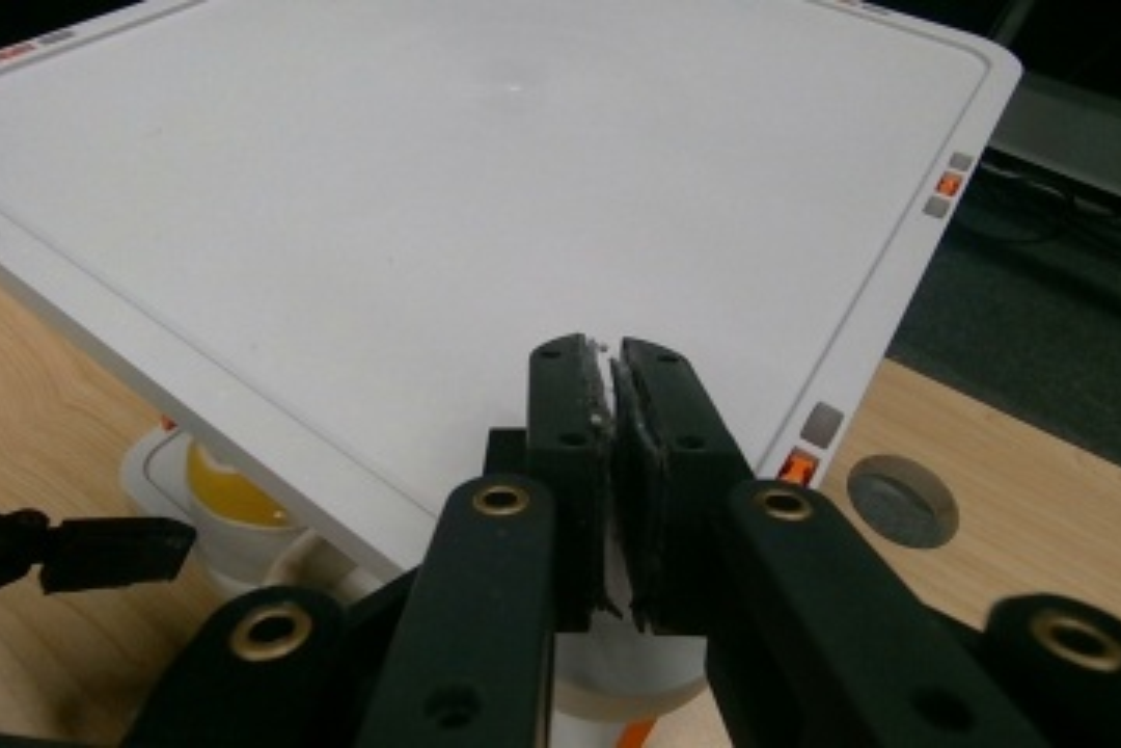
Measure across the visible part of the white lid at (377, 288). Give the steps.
Physical size ~ 18.4 cm
Opposite edges: (10, 288), (913, 288)
Size in pixels = 913 - 10 = 903 px
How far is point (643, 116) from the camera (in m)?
0.192
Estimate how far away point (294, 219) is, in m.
0.152
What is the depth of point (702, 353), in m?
0.131
